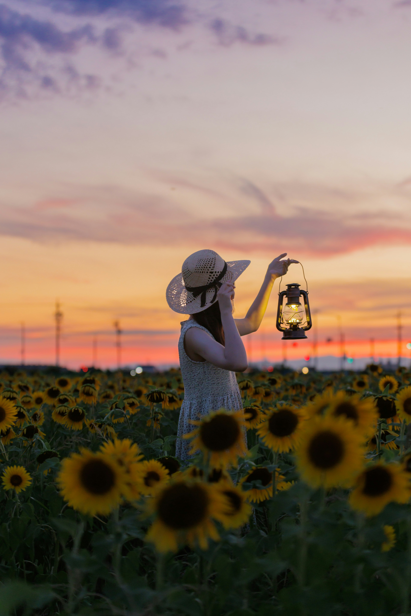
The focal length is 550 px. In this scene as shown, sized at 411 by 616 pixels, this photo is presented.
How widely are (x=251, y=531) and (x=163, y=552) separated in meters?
0.92

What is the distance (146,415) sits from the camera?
581 centimetres

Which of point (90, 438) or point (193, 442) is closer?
point (193, 442)

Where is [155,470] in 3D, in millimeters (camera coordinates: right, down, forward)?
(-204, 673, 2271)

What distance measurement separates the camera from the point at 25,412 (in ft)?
15.5

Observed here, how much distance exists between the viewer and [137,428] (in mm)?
5367

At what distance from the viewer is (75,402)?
607 cm

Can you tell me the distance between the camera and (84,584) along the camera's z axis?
2.70 m

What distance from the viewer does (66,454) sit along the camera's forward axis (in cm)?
462

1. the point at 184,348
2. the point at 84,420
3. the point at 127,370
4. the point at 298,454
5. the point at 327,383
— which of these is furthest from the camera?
the point at 127,370

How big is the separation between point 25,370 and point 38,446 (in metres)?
14.8

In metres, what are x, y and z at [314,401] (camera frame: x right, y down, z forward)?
(0.45, 0.39, 2.28)

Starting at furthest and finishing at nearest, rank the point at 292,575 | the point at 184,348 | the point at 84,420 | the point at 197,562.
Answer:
the point at 84,420
the point at 184,348
the point at 292,575
the point at 197,562

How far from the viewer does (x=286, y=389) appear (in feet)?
25.1

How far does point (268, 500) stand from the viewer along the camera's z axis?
2293mm

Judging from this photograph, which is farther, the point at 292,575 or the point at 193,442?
the point at 292,575

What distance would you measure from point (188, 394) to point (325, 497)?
232 cm

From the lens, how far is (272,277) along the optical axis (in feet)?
14.9

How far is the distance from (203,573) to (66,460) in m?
0.66

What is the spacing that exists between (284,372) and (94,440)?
1121 centimetres

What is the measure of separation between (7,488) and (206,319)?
5.58 feet

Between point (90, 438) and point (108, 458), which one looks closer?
point (108, 458)

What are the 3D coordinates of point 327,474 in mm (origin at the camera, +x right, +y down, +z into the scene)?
(372, 509, 1682)
